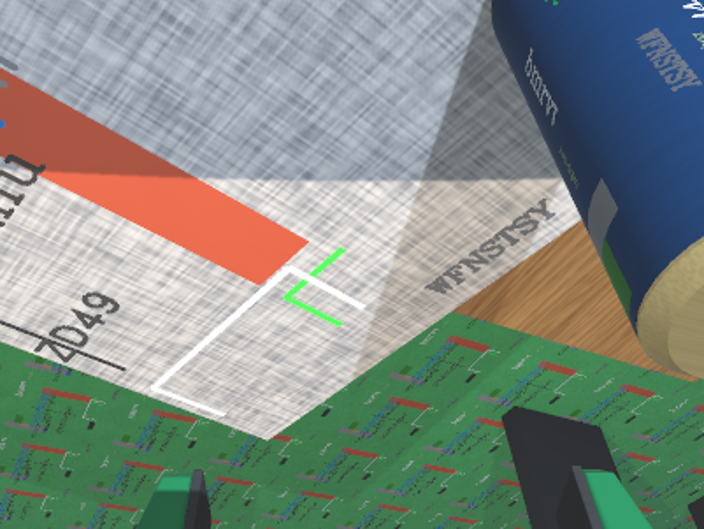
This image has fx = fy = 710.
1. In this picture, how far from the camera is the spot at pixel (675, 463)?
2145 millimeters
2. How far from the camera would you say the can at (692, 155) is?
135 millimeters
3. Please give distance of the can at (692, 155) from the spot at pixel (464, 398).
1710 millimeters
